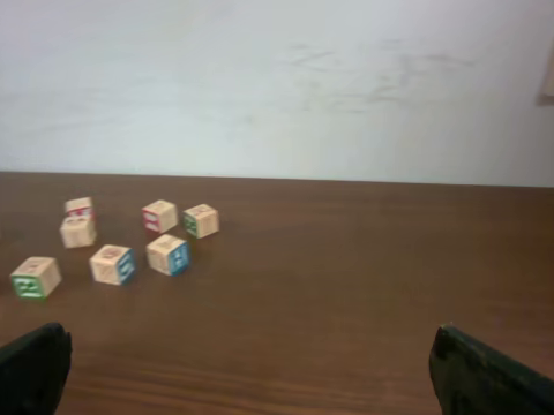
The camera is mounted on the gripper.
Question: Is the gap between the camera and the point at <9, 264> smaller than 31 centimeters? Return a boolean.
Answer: false

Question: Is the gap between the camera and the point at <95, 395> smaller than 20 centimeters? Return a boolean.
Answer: false

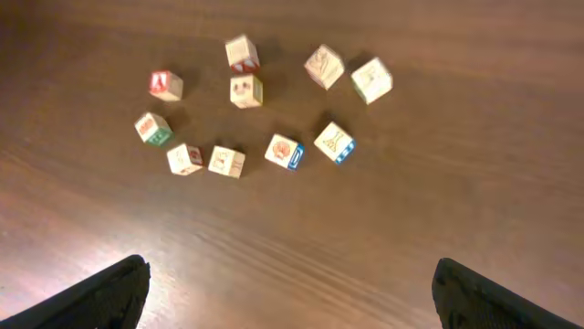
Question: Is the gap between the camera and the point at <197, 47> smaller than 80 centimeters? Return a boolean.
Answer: true

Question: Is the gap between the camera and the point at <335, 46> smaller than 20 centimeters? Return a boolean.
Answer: false

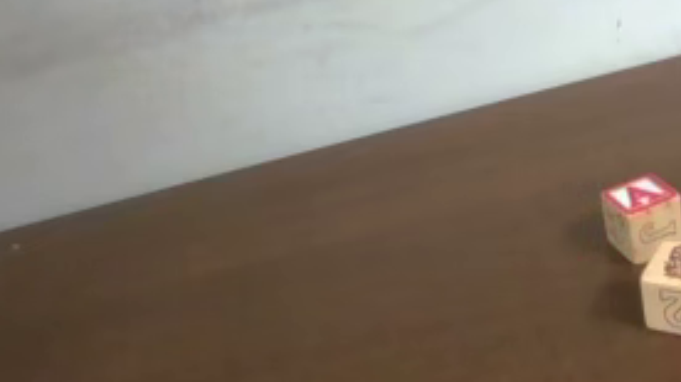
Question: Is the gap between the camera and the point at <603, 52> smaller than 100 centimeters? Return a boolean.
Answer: true

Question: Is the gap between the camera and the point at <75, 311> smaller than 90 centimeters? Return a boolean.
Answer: true

